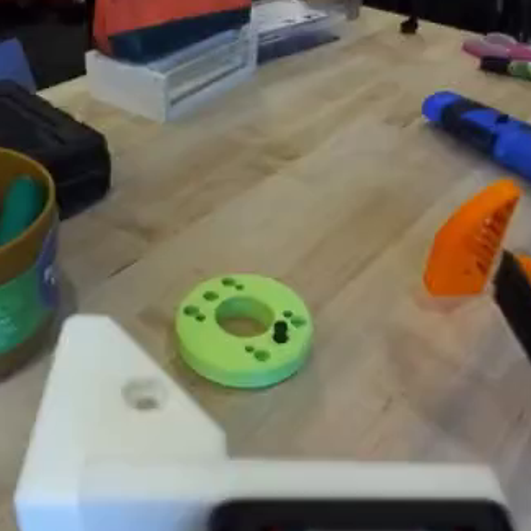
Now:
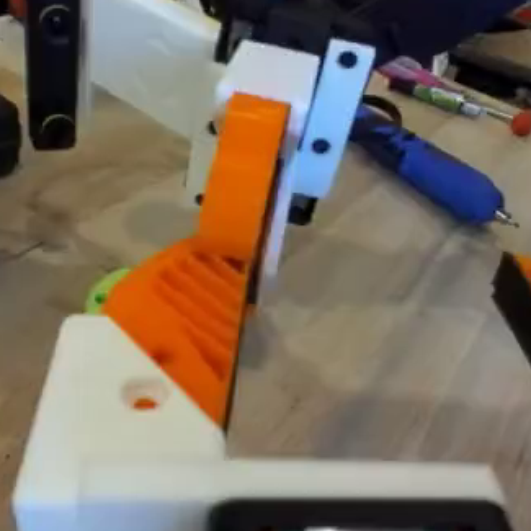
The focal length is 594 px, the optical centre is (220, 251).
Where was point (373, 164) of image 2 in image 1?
[464, 152]
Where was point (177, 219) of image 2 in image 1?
[260, 226]
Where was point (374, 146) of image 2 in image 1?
[464, 133]
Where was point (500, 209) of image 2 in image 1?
out of view
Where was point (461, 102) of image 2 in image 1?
out of view
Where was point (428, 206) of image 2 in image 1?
[529, 190]
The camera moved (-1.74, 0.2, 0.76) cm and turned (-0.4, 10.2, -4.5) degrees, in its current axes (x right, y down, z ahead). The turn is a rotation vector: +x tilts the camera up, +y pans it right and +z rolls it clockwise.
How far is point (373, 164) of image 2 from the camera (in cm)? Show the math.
Same point in image 1: (464, 152)
Lens distortion: small
With the camera's turn undone = (464, 152) rotated by (0.4, -10.2, 4.5) degrees = (355, 168)
Shift in x = 355 - 373 = -18 px
Pixels from centre = 355 - 220 = 135 px
Depth = (focal length · move right - pixels from centre · move ahead) / shift = (594 · (-1.74) - 135 · 0.76) / (-18) = (-1033.56 - 102.6) / (-18) = -1136.16 / (-18) = 63.1 cm
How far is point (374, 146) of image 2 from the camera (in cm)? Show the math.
Same point in image 1: (464, 133)
Lens distortion: small
With the camera's turn undone = (464, 133) rotated by (0.4, -10.2, 4.5) degrees = (356, 150)
Shift in x = 356 - 374 = -18 px
Pixels from centre = 356 - 220 = 136 px
Depth = (focal length · move right - pixels from centre · move ahead) / shift = (594 · (-1.74) - 136 · 0.76) / (-18) = (-1033.56 - 103.36) / (-18) = -1136.92 / (-18) = 63.2 cm
